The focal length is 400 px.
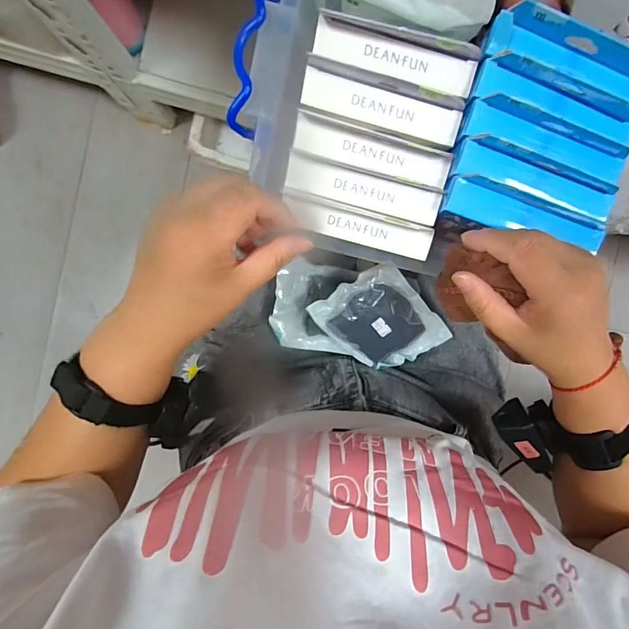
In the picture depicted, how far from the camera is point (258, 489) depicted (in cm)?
20.3

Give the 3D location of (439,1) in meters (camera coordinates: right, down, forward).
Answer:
(0.085, -0.207, 0.265)

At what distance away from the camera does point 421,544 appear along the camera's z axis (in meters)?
0.19

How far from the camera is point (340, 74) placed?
28.5cm

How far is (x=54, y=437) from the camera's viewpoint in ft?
0.97

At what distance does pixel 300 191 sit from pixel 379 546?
23.3 cm

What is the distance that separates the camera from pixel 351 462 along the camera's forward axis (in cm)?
22.7

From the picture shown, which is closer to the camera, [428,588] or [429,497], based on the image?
[428,588]

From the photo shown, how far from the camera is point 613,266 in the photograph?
89.9cm

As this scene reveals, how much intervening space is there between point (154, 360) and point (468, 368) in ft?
1.12

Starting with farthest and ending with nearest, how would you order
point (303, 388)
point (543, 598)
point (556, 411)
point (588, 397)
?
point (303, 388), point (556, 411), point (588, 397), point (543, 598)

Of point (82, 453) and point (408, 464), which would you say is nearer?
point (408, 464)

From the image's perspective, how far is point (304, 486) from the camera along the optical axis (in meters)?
0.21

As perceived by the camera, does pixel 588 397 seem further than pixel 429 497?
Yes

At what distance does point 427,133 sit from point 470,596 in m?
0.29

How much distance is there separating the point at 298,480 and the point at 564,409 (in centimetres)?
20.9

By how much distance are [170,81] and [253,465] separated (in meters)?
0.74

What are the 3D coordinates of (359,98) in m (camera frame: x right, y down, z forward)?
(0.034, -0.152, 0.287)

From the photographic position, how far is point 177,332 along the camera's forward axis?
27.3cm

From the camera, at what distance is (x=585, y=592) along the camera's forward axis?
6.59 inches

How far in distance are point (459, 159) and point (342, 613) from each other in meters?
0.28

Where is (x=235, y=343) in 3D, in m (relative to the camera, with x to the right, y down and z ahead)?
(-0.083, 0.034, 0.464)

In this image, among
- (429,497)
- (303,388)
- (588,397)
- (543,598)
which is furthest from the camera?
(303,388)
